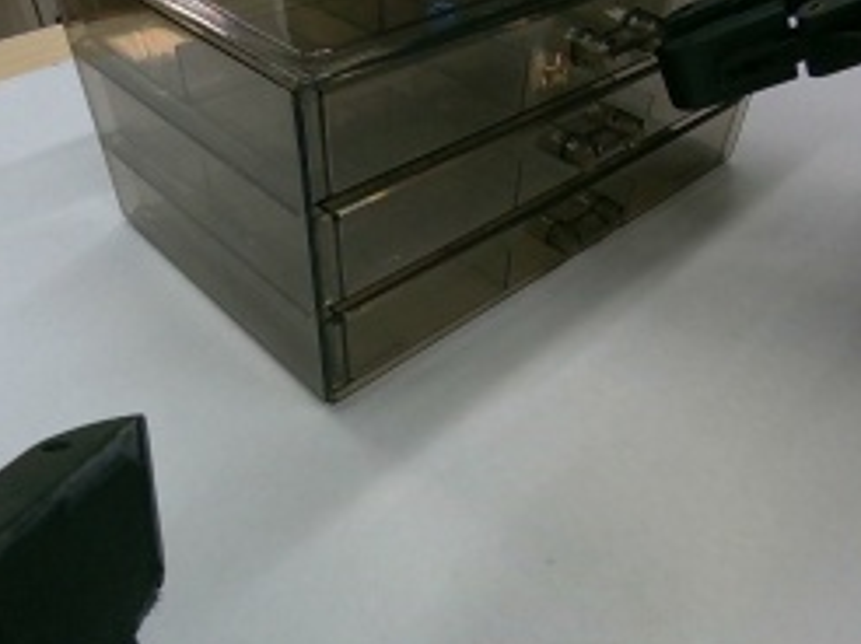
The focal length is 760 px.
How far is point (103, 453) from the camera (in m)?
0.079
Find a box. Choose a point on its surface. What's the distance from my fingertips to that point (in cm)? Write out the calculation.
Where the fingertips would meet: at (523, 435), depth ≈ 11.4 cm
Box: at (390, 131), depth ≈ 19.3 cm
Ahead = object depth - fingertip depth = 19.3 - 11.4 = 7.9 cm
Right of the fingertips ≈ -2.7 cm
Down from the fingertips ≈ -7.2 cm
Distance = √(ahead² + right² + down²) = √(7.9² + (-2.7)² + (-7.2)²) = 11.0 cm
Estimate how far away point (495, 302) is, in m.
0.277
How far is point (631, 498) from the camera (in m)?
0.225
